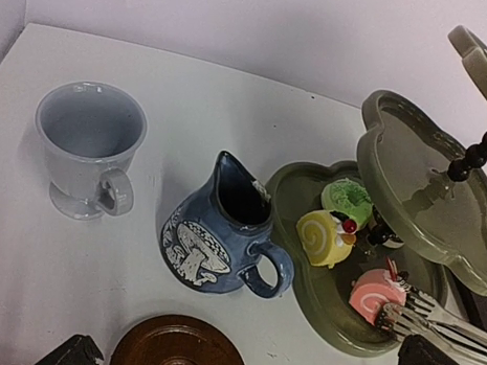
[request] If the arm was aimed at the blue jug but stopped at the green cake, on which side of its target did it miss, right or left? Answer in JSON.
[reply] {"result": "right"}
[request] If this image were mirrored top-to-bottom, would the blue jug then be to the right or left of the green cake? Answer in JSON.
[reply] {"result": "left"}
[request] Plotting raw top-origin pixel (x, y) centers on a standard y-up chart, which point sits nearer the chart's top, the pink roll at (377, 295) or the blue jug? Answer in JSON.
[reply] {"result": "the pink roll"}
